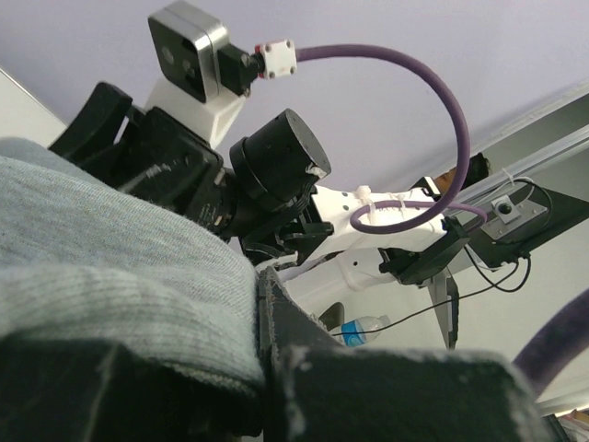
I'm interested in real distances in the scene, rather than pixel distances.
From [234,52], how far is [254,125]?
572 millimetres

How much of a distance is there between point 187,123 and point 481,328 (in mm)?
2623

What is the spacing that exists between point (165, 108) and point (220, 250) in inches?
6.83

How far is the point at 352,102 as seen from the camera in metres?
0.80

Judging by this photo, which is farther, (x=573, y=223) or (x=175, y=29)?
(x=573, y=223)

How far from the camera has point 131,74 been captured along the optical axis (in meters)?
0.66

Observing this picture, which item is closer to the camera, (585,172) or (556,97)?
(556,97)

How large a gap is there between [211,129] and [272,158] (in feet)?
0.19

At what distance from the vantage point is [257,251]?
0.34 m

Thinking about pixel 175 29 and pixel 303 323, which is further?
pixel 175 29

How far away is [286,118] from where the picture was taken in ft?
0.92

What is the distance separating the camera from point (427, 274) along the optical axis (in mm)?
523

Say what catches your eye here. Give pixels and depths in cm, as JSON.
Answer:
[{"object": "bottle", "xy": [358, 330], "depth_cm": 100.8}]

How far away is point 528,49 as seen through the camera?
0.82 metres

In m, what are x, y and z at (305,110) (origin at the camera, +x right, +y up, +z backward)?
(0.019, 0.216, -0.788)

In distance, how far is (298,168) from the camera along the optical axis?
27.9 centimetres

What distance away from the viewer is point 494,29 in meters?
0.77

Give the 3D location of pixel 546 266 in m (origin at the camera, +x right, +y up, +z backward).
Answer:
(1.553, -0.283, -2.562)
